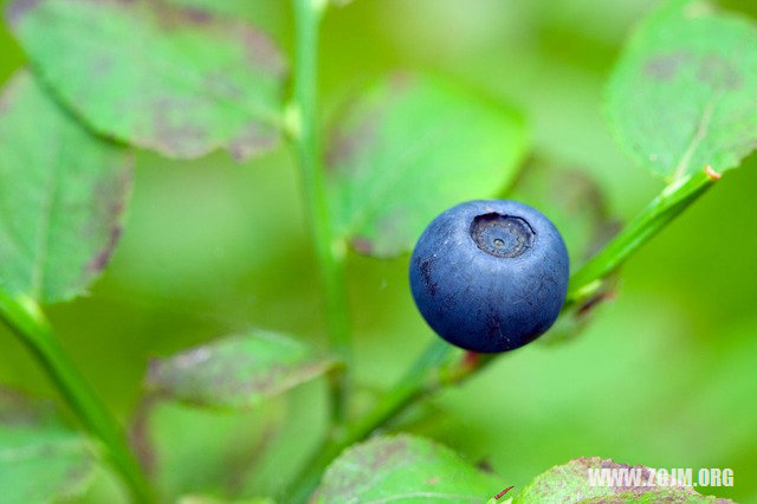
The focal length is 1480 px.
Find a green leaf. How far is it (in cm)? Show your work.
Location: (415, 160)
Edges: (332, 205), (510, 110)
Apparent size = √((510 - 332)² + (205 - 110)²) = 202 px
Actual size ≈ 1.3 cm
Distance = focal length · actual size / apparent size = 1480 · 1.3 / 202 = 9.5 cm
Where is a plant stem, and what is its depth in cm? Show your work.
Location: (471, 363)
Edges: (290, 491), (719, 175)
Apparent size = √((719 - 290)² + (491 - 175)²) = 533 px
Actual size ≈ 2.8 cm
Distance = focal length · actual size / apparent size = 1480 · 2.8 / 533 = 7.8 cm
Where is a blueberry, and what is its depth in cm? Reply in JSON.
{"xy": [490, 275], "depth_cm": 6.9}
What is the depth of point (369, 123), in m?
0.095
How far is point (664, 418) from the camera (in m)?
0.110
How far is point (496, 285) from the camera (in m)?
0.070
